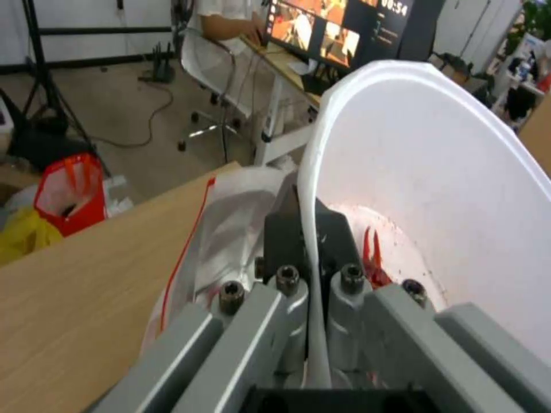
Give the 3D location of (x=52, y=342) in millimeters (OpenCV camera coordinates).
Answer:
(-351, 159, 428)

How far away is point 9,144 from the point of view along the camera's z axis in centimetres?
143.6

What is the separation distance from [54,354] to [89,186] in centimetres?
110.1

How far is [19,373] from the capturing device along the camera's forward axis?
0.40 metres

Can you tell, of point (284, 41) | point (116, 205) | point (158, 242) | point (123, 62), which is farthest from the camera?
point (123, 62)

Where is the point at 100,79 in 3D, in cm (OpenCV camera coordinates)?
(-145.8, -78.7, 227.4)

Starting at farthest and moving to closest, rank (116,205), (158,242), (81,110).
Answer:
(81,110), (116,205), (158,242)

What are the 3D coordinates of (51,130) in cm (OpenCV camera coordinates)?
(-136.9, -34.7, 167.1)

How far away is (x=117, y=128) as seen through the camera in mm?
1986

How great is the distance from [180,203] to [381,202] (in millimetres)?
549

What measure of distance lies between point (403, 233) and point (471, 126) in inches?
3.00

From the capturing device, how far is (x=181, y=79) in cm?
264.2

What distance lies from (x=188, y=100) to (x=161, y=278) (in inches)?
84.90

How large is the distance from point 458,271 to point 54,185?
150.3 cm

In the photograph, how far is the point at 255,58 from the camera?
1.56 meters

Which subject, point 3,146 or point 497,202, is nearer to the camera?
point 497,202

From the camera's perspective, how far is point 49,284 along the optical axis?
47.8 cm

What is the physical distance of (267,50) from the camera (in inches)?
56.61

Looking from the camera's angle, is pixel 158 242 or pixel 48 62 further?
pixel 48 62

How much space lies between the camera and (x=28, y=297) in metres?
0.46

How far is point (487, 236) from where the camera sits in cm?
20.4

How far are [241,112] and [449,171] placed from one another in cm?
165.1

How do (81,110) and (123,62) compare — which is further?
(123,62)
